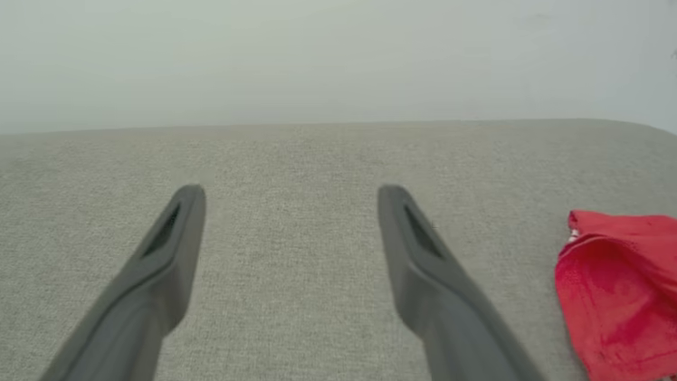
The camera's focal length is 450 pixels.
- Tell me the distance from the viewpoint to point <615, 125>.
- about 52.8 cm
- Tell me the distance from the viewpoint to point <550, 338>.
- about 27.3 cm
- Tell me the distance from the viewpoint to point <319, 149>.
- about 45.4 cm
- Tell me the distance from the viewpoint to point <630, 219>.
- about 32.8 cm
